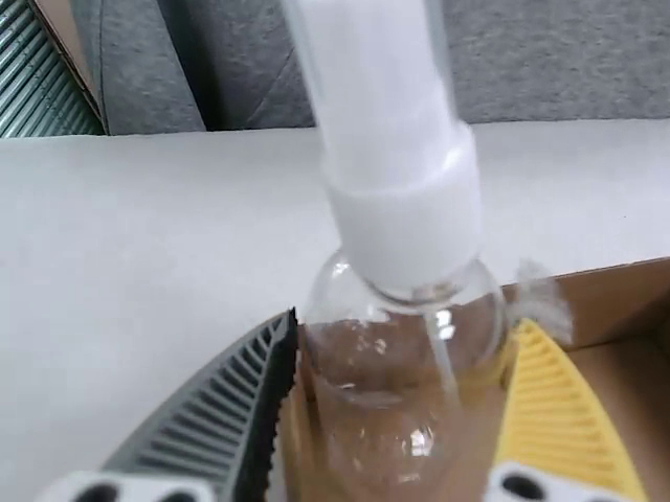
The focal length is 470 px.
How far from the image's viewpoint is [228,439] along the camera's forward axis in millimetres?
90

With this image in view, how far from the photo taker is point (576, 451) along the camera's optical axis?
0.274 feet

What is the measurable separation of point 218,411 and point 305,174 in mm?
193

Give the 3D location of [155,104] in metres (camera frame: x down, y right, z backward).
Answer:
(-0.093, -0.114, -0.298)

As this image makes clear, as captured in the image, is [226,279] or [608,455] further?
[226,279]

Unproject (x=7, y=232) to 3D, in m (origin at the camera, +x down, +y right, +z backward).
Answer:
(-0.010, -0.167, -0.240)

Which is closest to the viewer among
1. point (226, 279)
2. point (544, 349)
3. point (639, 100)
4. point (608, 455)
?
point (608, 455)

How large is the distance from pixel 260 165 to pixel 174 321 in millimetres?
114

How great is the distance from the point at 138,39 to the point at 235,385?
0.248m

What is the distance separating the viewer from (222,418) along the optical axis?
0.307 feet

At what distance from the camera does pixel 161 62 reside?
28.4cm

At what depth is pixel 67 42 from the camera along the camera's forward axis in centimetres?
92.7

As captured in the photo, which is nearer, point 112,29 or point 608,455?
point 608,455

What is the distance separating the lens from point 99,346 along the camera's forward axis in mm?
192

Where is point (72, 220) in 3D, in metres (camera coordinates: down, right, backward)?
(-0.016, -0.137, -0.246)

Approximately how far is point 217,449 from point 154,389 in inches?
4.10

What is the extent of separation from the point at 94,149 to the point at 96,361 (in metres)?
0.160

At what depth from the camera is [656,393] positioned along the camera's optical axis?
0.171m

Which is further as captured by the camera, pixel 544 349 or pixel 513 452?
pixel 544 349

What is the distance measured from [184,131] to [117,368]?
0.180 meters

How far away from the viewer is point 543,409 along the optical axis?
93mm

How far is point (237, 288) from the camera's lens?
0.213 metres

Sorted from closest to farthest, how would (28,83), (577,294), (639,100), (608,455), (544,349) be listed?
(608,455) → (544,349) → (577,294) → (639,100) → (28,83)
